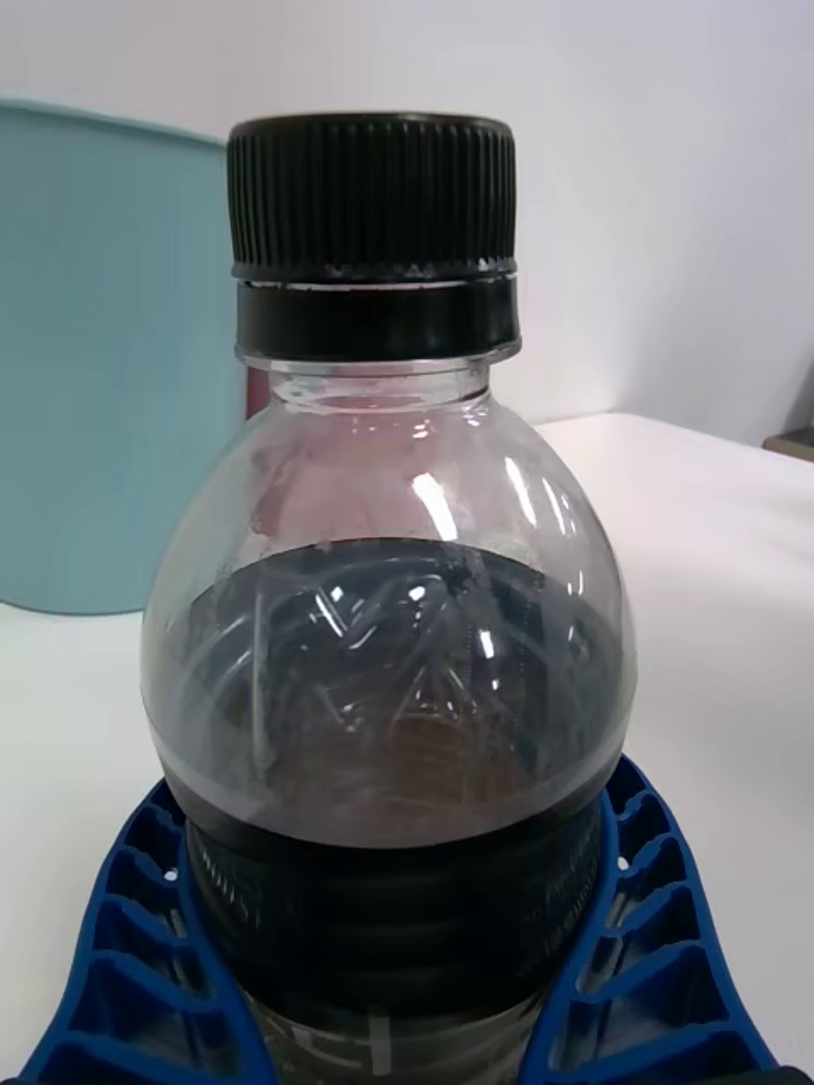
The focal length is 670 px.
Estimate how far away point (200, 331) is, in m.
0.31
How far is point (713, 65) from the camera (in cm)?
77.0
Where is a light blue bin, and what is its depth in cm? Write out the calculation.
Location: (117, 295)
Endpoints: (122, 124), (122, 609)
Size in pixels = 609 - 124 = 485 px
Real size: about 21.7 cm
Depth = focal length * real size / size in pixels = 670 * 21.7 / 485 = 30.0 cm
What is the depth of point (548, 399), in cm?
80.7
